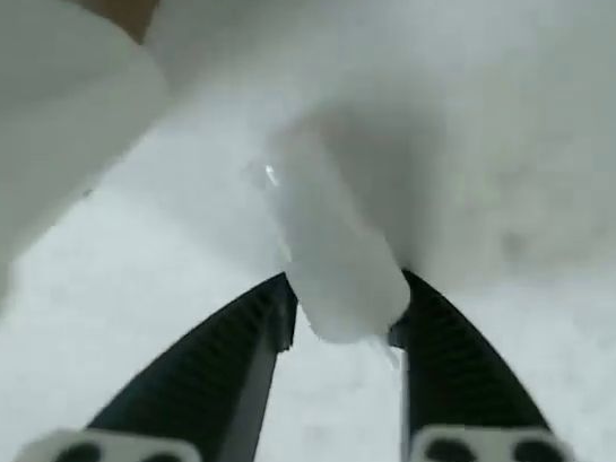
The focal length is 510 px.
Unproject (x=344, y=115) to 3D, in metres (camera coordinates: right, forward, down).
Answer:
(0.008, 0.111, -0.025)

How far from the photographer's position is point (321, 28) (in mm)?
103

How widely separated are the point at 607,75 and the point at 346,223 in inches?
2.43

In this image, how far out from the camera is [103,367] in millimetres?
155

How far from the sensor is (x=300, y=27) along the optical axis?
0.104 m

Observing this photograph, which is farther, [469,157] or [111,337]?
[111,337]

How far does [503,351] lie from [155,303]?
95 millimetres

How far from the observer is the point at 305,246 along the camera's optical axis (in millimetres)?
118

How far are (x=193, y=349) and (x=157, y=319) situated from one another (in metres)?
0.047

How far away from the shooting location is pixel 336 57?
105 millimetres

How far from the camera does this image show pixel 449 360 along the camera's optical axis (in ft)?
0.319

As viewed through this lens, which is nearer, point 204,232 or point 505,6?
point 505,6

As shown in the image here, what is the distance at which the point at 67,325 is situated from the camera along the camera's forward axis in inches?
5.96

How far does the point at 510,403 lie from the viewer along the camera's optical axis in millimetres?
86

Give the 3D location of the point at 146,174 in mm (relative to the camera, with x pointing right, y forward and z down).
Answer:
(-39, 125, -14)

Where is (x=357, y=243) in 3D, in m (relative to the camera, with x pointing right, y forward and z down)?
(0.011, 0.116, 0.003)

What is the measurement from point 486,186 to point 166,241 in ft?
0.262

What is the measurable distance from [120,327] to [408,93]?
10.2 cm

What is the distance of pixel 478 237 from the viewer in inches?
4.73

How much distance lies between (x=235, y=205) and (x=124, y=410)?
2.16 inches

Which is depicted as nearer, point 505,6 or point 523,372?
point 505,6
